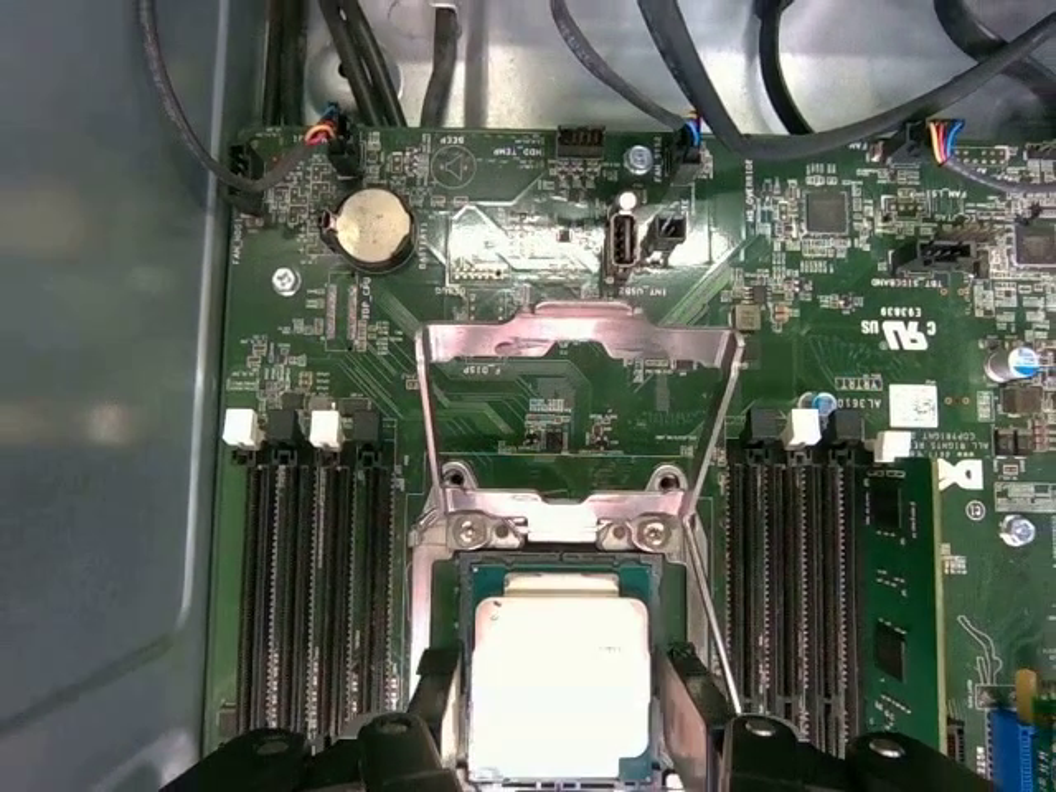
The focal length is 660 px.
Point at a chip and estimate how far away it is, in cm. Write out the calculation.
Position in the image: (827, 207)
Endpoints: (806, 212), (847, 212)
Size in the image = 847 - 806 = 41 px
Physical size ≈ 1.1 cm
Distance from the camera = focal length · physical size / size in the image = 660 · 1.1 / 41 = 17.7 cm
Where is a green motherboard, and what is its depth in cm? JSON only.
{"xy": [885, 589], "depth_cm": 15.5}
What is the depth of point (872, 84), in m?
0.20
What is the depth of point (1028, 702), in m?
0.16
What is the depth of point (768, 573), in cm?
16.7
